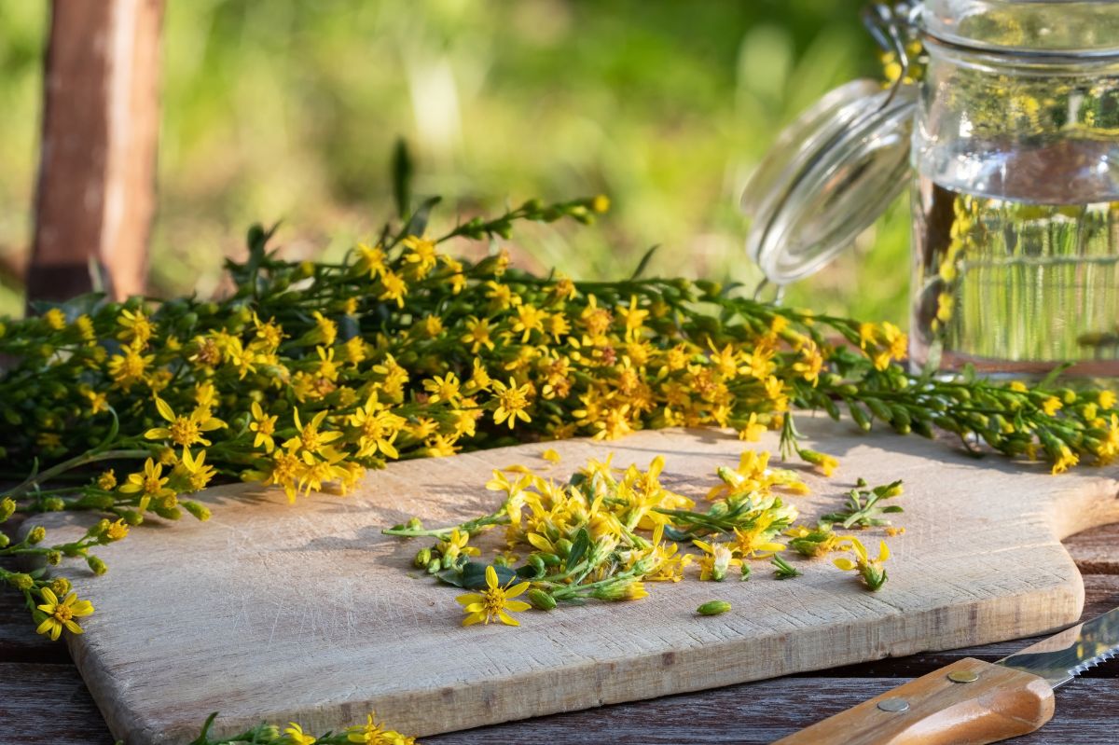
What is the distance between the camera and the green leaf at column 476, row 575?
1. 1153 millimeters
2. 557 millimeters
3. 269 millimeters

2

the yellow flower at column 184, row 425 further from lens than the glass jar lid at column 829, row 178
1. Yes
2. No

2

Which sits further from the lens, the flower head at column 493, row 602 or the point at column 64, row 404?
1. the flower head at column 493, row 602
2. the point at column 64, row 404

2

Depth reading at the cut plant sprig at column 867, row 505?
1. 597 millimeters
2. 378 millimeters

1

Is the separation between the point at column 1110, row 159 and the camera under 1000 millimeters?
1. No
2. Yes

2

